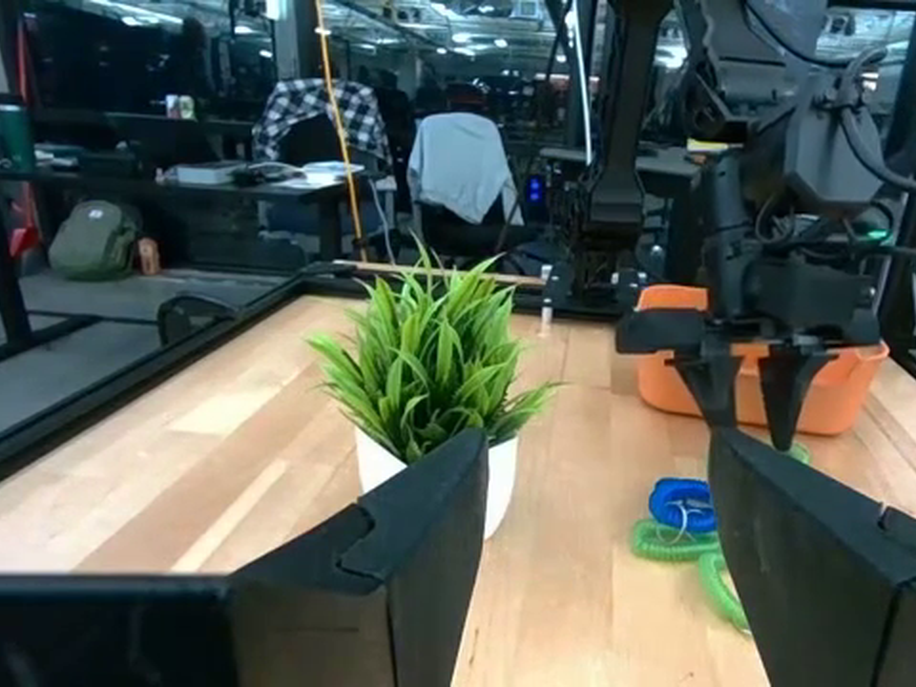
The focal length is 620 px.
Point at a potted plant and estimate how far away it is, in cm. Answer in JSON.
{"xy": [420, 373], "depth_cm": 29.2}
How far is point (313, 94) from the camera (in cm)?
166.1
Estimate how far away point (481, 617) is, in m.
0.310
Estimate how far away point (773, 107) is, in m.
0.414
